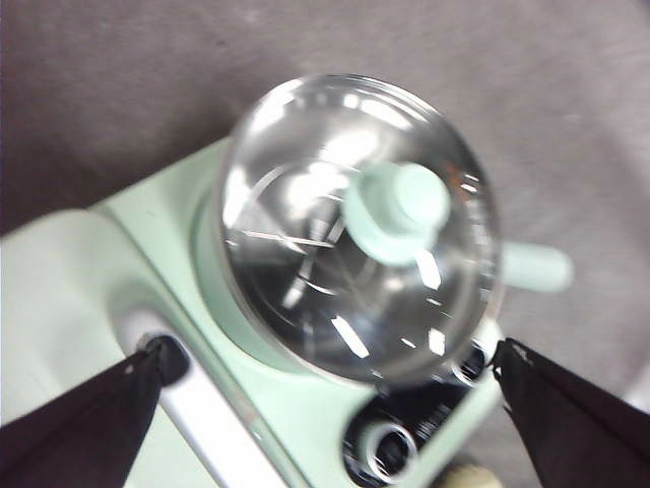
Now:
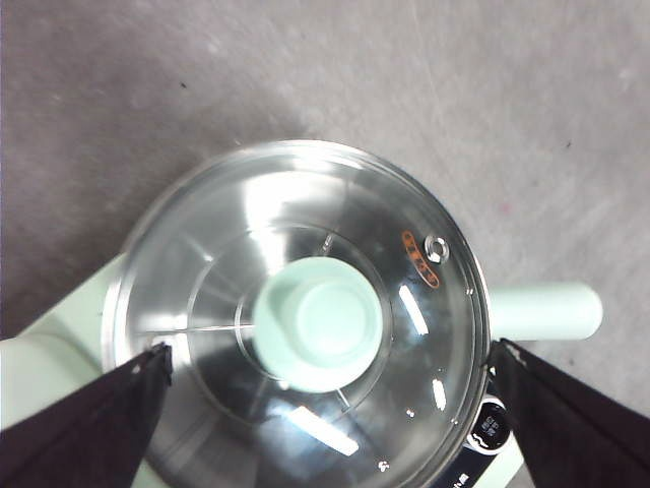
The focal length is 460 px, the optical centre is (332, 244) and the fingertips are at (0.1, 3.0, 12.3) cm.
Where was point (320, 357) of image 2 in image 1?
[416, 220]
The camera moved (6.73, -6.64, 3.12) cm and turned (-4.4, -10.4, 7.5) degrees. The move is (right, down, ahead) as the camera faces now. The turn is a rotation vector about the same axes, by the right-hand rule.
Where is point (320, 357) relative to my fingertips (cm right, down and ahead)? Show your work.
Same point in image 1: (416, 220)
Lens distortion: small
Without the rotation = (416, 220) rotated by (4.4, 10.4, -7.5) degrees = (501, 165)
Parallax in y = 165 − 357 = -192 px
Pixels from centre = 165 − 244 = -79 px
Depth = (focal length × move down − pixels from centre × move ahead) ÷ parallax = (460 × (-6.64) − (-79) × 3.12) ÷ (-192) = (-3054.4 − (-246.48)) ÷ (-192) = -2807.92 ÷ (-192) = 14.6 cm
Right of the camera = (x − centre x) × depth ÷ focal length = (320 − 332) × 14.6 ÷ 460 = -0.4 cm
Down from the camera = (y − centre y) × depth ÷ focal length = (357 − 244) × 14.6 ÷ 460 = 3.6 cm
Offset = (right, down, depth) − fingertips = (-0.4, 3.6, 14.6) − (0.1, 3.0, 12.3) = (-0.5, 0.6, 2.3) cm
Would the fingertips close on that exact spot? no
